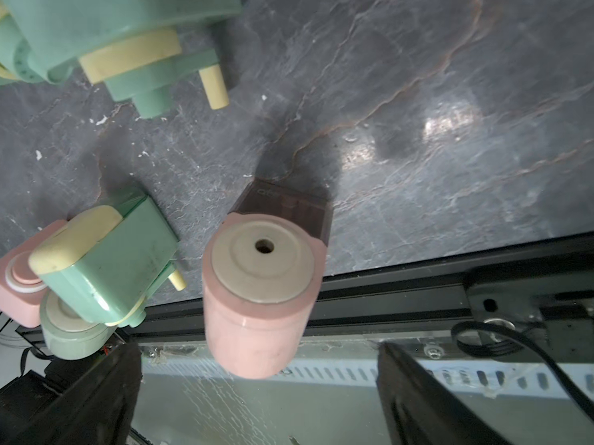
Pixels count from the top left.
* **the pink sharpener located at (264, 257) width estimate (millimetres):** 51
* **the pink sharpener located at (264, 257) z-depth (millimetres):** 116
